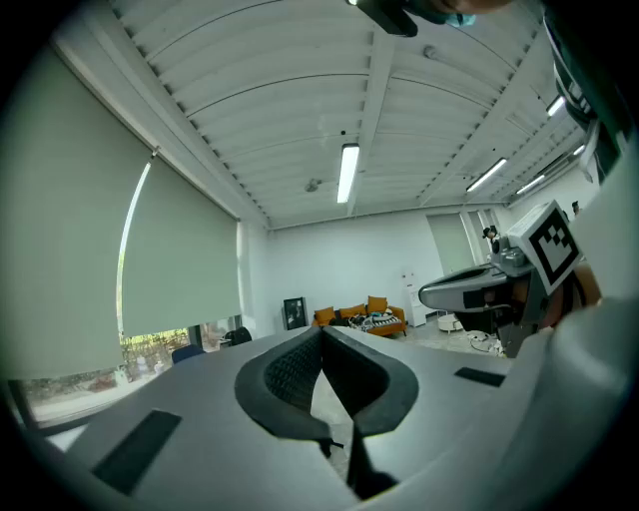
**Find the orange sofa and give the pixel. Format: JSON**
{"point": [377, 303]}

